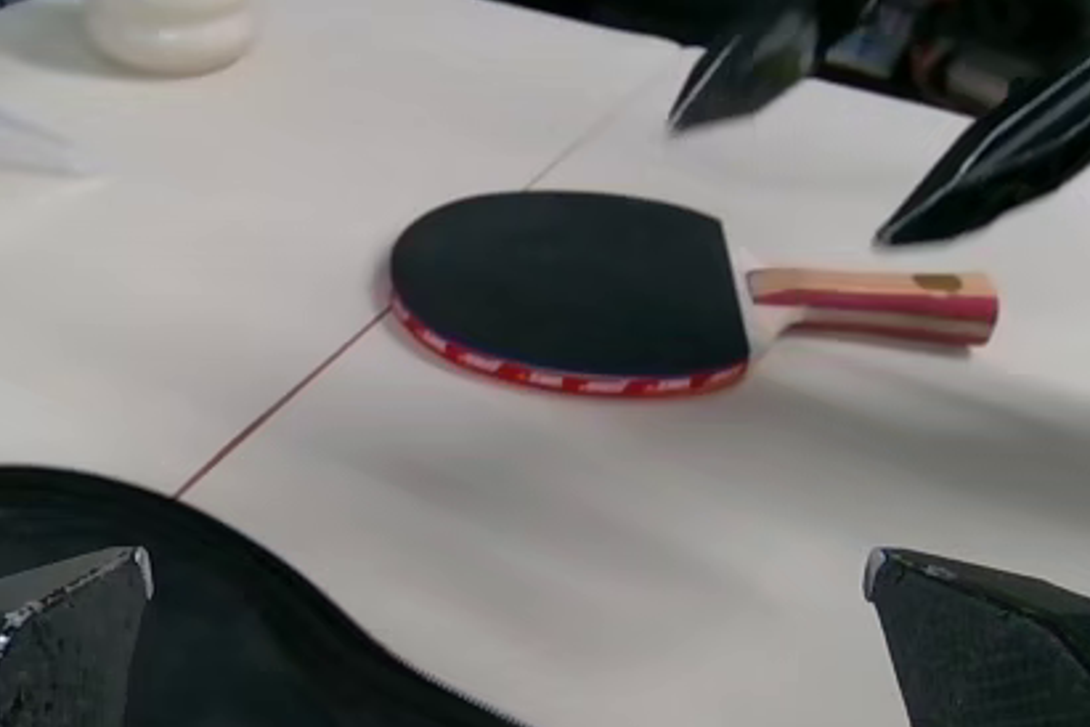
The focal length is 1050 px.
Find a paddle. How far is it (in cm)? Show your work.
Pixel: (571, 287)
Endpoints: (389, 278), (992, 324)
Size in pixels = sqrt((992 - 389)^2 + (324 - 278)^2) = 605 px
True size ≈ 24.1 cm
Depth = focal length * true size / size in pixels = 1050 * 24.1 / 605 = 41.8 cm
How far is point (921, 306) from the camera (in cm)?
41.3
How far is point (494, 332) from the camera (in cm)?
39.5
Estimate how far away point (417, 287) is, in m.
0.418
